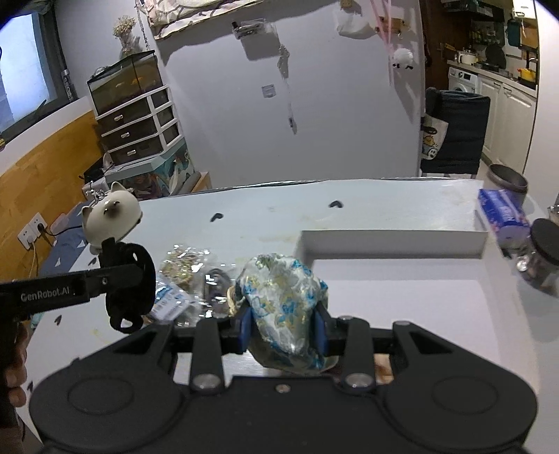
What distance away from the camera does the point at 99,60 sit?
84.0 cm

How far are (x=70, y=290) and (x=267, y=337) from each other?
10.2 centimetres

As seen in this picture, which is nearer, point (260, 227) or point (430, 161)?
point (260, 227)

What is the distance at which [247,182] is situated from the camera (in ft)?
4.342

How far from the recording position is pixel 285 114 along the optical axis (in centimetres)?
105.3

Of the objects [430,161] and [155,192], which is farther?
[430,161]

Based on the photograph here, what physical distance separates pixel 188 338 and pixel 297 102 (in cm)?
113.1

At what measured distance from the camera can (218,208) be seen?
0.584 m

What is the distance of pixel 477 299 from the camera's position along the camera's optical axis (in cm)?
29.8

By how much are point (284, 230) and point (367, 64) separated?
85.5cm

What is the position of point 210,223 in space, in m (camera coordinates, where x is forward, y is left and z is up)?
(0.547, 0.163, 0.041)

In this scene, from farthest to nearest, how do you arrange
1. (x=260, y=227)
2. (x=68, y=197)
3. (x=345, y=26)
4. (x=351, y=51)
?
(x=68, y=197) > (x=351, y=51) > (x=345, y=26) > (x=260, y=227)

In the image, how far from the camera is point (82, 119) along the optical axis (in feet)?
3.235

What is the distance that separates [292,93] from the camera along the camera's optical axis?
3.222 feet

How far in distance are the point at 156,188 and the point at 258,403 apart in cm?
115.0

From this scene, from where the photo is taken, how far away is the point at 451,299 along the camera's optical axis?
0.311 metres

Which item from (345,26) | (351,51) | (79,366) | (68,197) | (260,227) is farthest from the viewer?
(68,197)

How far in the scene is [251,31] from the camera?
30.46 inches

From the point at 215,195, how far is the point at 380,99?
82.0 centimetres

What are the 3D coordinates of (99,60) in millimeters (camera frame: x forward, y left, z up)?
(837, 978, 960)

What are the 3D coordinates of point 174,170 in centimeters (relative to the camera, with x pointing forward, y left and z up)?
(110.9, 52.0, 33.8)

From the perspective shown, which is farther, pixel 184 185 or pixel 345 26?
pixel 184 185

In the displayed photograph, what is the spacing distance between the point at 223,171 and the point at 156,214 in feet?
2.408
